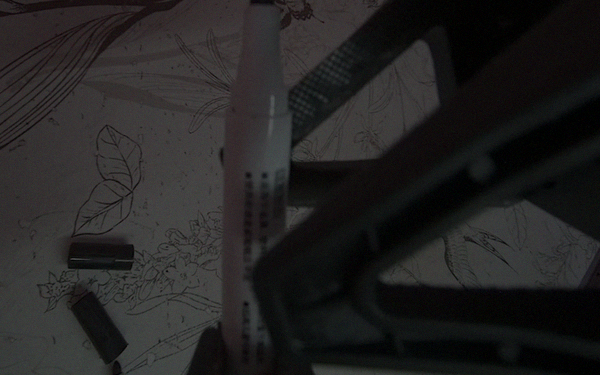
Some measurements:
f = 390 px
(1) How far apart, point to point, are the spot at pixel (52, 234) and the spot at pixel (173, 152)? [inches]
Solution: I'd say 3.4 in.
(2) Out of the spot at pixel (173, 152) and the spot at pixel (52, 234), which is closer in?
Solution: I'd say the spot at pixel (52, 234).
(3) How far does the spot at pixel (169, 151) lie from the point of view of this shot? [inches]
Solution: About 10.1 in from the camera.
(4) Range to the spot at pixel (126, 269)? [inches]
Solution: I'd say 8.7 in.
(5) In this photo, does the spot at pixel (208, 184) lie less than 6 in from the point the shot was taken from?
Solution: No.
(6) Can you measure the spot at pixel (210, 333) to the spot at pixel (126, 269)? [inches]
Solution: Somewhere around 6.0 in.
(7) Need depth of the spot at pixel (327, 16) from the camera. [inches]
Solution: Depth: 14.7 in.
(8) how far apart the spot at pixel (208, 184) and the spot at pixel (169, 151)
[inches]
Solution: It comes to 1.3 in.
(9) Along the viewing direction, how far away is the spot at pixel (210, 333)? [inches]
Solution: 3.6 in from the camera.
